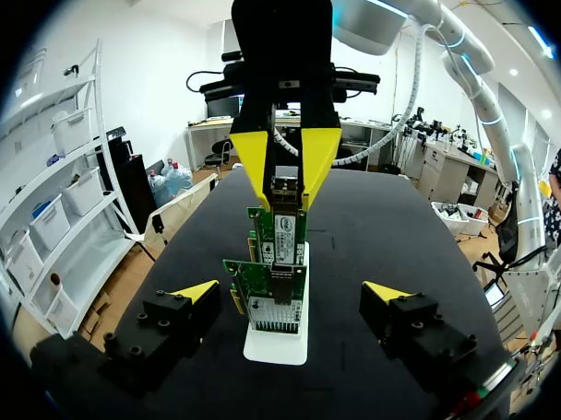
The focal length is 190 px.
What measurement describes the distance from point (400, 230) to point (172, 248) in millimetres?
518

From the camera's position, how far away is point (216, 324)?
23.1cm

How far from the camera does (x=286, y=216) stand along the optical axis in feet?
0.403

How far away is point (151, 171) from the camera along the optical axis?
5.422ft

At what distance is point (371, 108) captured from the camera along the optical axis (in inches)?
95.40

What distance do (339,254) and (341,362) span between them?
0.667 feet

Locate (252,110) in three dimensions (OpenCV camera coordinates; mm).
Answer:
(-22, -76, 134)

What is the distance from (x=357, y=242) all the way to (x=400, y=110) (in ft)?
10.000

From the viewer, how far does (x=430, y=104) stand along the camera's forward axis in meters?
1.988

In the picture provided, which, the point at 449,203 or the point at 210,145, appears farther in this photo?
the point at 210,145

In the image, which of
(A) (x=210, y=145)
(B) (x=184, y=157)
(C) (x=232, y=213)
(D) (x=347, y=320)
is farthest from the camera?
(A) (x=210, y=145)

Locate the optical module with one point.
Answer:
(285, 183)

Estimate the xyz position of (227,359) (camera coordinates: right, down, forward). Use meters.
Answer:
(-0.071, 0.191, 0.187)

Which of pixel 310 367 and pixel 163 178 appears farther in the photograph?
pixel 163 178

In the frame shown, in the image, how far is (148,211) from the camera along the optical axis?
144.1 cm

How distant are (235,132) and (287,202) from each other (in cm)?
6.5

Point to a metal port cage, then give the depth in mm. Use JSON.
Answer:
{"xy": [281, 285], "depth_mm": 137}

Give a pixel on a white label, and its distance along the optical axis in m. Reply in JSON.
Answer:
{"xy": [285, 229], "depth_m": 0.128}

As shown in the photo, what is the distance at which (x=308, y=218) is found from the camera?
0.448m

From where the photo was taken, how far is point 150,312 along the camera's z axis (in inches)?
2.24
